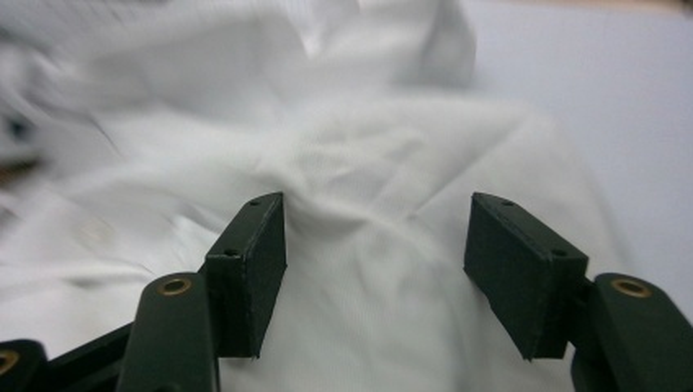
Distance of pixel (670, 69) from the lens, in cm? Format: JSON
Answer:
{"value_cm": 23.8}
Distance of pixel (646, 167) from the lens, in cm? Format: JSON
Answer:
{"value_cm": 18.6}
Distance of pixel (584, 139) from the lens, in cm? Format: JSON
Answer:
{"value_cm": 20.1}
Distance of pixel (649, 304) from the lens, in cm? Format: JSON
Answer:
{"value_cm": 6.1}
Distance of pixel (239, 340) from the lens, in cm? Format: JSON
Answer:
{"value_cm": 7.4}
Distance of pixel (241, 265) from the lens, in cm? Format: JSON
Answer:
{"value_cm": 7.0}
